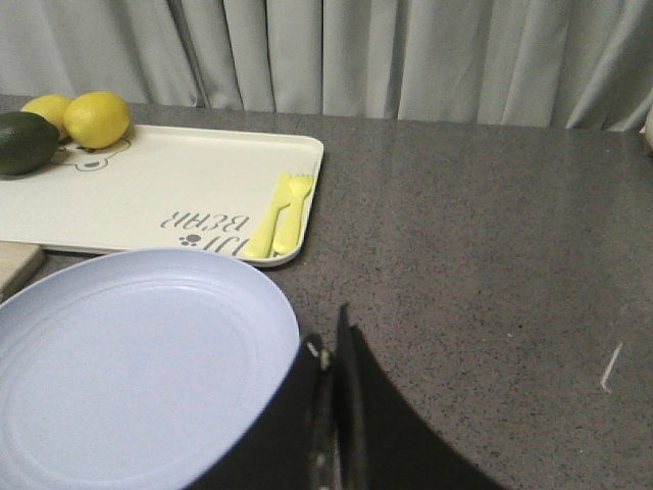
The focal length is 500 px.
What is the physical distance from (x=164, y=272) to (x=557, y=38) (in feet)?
1.828

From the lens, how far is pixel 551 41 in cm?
64.5

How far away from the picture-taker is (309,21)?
680mm

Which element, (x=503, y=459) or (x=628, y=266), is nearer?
(x=503, y=459)

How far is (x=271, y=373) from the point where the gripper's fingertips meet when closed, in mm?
240

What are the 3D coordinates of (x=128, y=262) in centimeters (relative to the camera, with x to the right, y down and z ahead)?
(-16.2, 2.5, 42.0)

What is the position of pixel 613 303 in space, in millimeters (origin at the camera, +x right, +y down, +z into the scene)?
(245, 59, 427)

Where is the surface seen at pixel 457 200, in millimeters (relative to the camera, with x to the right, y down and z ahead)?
(149, -36, 557)

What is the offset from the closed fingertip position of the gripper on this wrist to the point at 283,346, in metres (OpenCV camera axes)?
(-0.031, 0.048, 0.237)

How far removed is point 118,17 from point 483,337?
2.132 ft

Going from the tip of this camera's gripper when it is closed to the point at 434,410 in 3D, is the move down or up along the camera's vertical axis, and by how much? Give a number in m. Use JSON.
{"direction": "down", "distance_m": 0.086}

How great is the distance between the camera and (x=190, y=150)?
25.06 inches

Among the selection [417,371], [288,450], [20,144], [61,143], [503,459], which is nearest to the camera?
[288,450]

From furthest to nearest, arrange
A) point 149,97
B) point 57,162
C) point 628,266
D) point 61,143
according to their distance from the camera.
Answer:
1. point 149,97
2. point 61,143
3. point 57,162
4. point 628,266

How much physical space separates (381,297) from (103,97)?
0.427m

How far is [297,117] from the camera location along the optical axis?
0.739m

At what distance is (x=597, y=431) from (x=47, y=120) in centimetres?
60.6

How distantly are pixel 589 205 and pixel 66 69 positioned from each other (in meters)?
0.747

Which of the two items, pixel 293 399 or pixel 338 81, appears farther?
pixel 338 81

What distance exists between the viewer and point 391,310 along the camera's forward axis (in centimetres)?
41.3

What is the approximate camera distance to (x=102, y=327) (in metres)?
0.388

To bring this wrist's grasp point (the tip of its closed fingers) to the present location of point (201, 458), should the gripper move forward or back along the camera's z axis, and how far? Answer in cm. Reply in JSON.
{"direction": "forward", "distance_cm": 18.8}

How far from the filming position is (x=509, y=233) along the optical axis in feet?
1.669

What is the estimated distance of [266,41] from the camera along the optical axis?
713 millimetres

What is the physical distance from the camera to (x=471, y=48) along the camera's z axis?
669 mm

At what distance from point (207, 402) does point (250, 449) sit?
0.939 ft

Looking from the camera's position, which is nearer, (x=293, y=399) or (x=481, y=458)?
(x=293, y=399)
